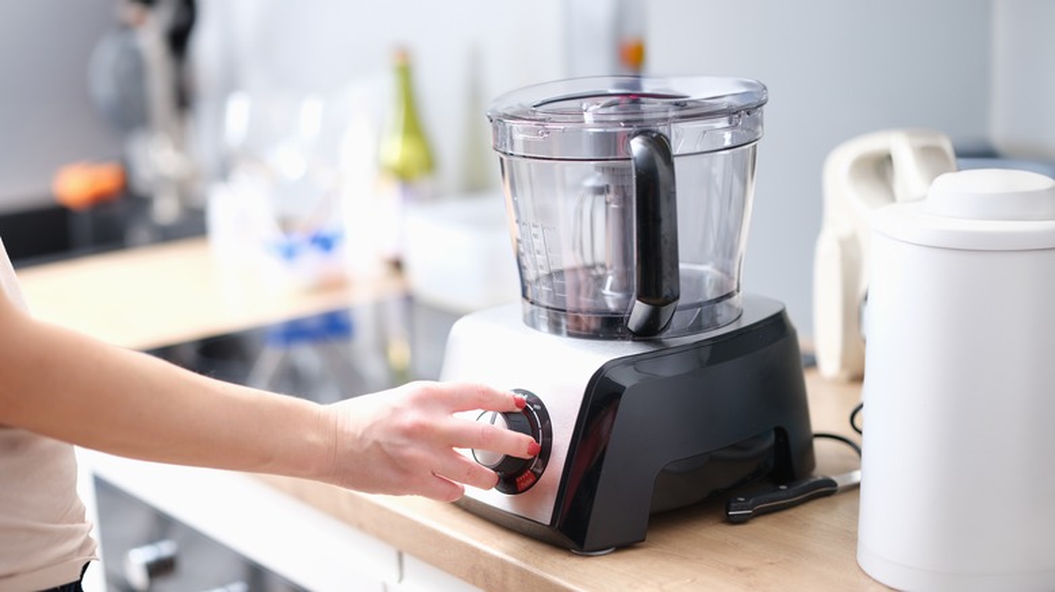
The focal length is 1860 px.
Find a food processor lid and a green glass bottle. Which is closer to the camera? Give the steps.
Food processor lid: at (625, 116), depth ~ 129.6 cm
Green glass bottle: at (402, 161), depth ~ 236.3 cm
Comparison: 129.6 < 236.3
Closer to the camera: food processor lid
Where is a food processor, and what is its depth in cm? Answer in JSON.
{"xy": [632, 311], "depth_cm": 128.6}
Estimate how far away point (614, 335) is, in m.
1.302
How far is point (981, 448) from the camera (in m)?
1.155
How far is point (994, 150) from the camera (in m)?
1.556
